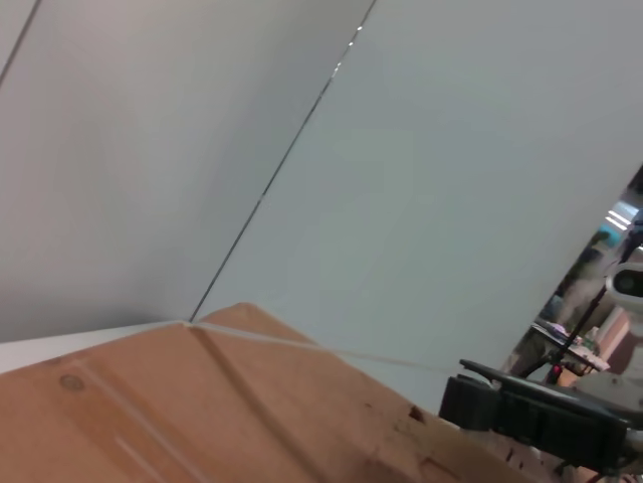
**Question:** Which is the more faraway one, the spot at pixel (x=480, y=60) or the spot at pixel (x=61, y=38)?
**Answer:** the spot at pixel (x=480, y=60)

**Question:** What distance is there between the spot at pixel (x=480, y=60) and the spot at pixel (x=481, y=197)? Answer in inches. No need to be exact.
**Answer:** 7 inches

**Question:** How far away from the viewer does the spot at pixel (x=66, y=264) sit? Answer in inches. No need to be exact.
**Answer:** 27 inches

